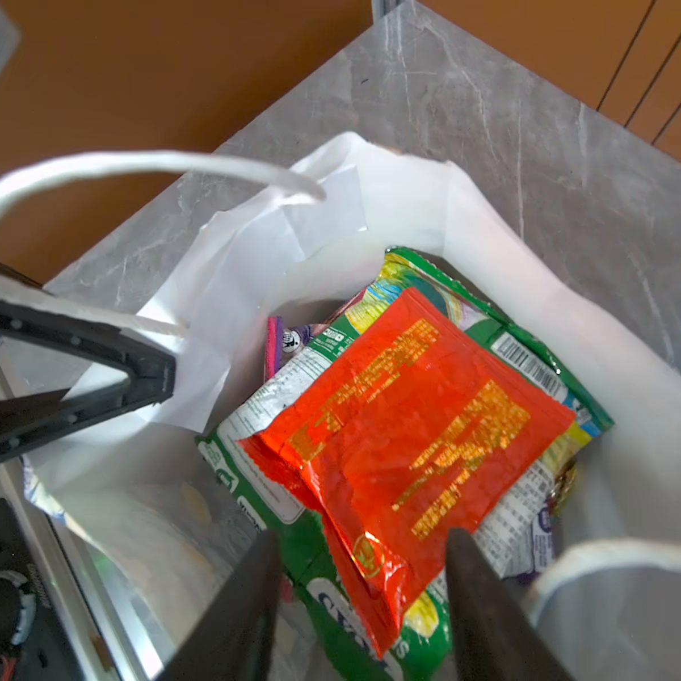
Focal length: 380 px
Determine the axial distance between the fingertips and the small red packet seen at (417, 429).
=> ~6.1 centimetres.
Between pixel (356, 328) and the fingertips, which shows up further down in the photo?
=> The fingertips.
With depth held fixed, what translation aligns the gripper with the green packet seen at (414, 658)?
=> 1.9 centimetres to the right and 6.5 centimetres down.
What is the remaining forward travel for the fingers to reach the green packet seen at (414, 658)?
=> ~0.8 centimetres.
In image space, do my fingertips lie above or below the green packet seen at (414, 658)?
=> Above.
